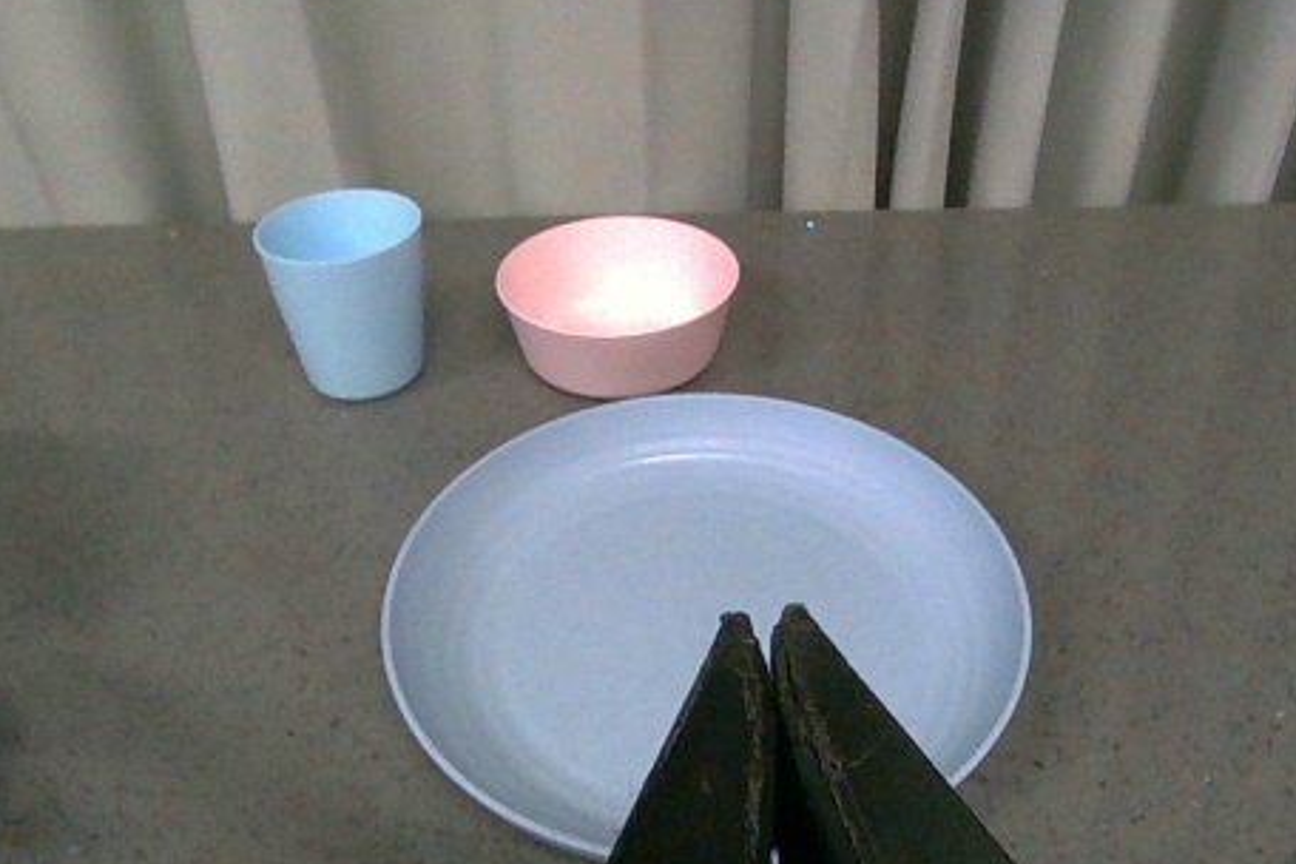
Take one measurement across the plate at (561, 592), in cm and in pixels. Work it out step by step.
Physical span ≈ 21.6 cm
Endpoints: (391, 679), (1007, 543)
Apparent span = √((1007 − 391)² + (679 − 543)²) = 631 px
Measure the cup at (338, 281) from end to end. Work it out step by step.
Physical span ≈ 10.0 cm
Endpoints: (338, 191), (338, 396)
Apparent span = 396 − 191 = 205 px
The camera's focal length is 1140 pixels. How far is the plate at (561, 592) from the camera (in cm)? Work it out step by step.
Depth = focal length × physical span / apparent span = 1140 × 21.6 / 631 = 39.0 cm
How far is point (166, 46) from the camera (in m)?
0.670
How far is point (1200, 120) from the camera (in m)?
0.710
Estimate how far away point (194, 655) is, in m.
0.403
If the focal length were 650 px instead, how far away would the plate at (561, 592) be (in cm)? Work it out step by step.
Depth = focal length × physical span / apparent span = 650 × 21.6 / 631 = 22.3 cm
